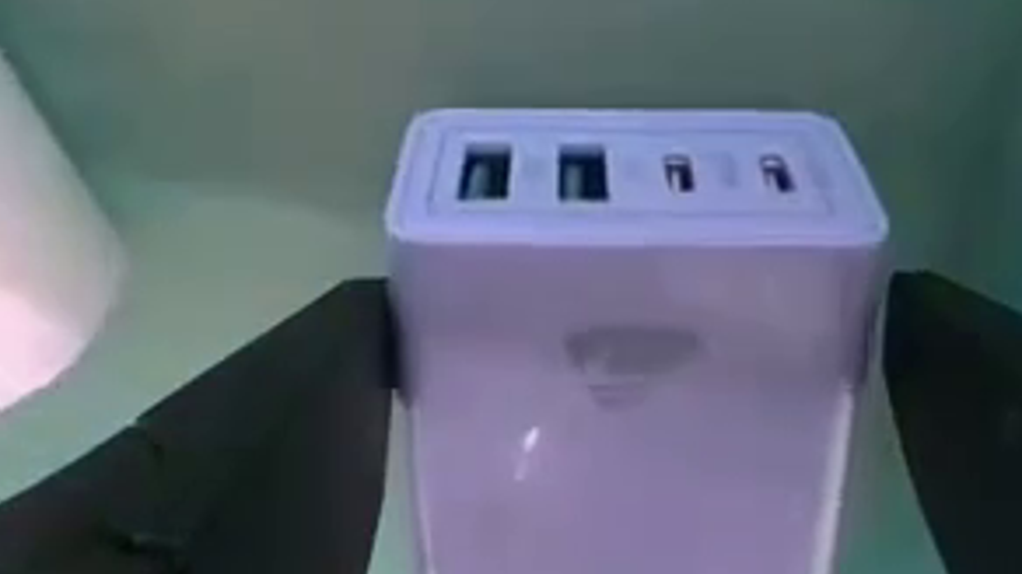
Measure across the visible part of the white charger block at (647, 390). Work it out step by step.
Physical size ≈ 4.0 cm
Endpoints: (404, 390), (855, 390)
Size in the image = 855 - 404 = 451 px
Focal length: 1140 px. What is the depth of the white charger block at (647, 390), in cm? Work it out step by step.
Distance = focal length * physical size / size in the image = 1140 * 4.0 / 451 = 10.1 cm
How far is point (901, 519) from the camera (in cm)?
14.7
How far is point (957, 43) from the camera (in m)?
0.120
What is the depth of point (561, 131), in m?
0.112
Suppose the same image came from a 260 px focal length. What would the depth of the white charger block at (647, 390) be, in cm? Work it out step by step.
Distance = focal length * physical size / size in the image = 260 * 4.0 / 451 = 2.3 cm
